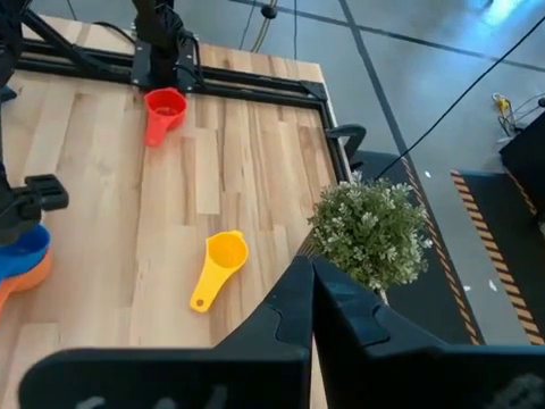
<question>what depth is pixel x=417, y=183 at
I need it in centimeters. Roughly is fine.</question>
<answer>217</answer>
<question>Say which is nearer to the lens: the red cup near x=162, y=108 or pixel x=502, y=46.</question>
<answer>red cup near x=162, y=108</answer>
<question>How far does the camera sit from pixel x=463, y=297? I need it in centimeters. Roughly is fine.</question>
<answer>179</answer>
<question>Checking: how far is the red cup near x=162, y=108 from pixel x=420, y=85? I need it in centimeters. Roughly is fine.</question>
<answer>260</answer>
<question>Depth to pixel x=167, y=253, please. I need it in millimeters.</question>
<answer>594</answer>
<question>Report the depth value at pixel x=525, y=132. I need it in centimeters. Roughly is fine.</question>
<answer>238</answer>
